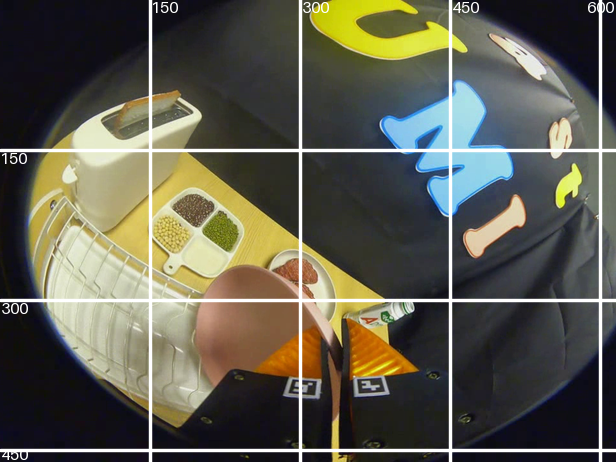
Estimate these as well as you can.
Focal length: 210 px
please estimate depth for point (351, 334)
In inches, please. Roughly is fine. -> 4 inches
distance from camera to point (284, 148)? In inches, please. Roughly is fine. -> 18 inches
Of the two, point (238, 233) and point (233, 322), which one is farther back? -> point (238, 233)
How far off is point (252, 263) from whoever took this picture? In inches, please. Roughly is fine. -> 17 inches
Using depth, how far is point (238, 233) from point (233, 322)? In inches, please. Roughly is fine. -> 10 inches
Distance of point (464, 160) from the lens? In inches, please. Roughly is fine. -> 16 inches
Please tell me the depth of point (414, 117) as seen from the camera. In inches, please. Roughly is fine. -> 14 inches
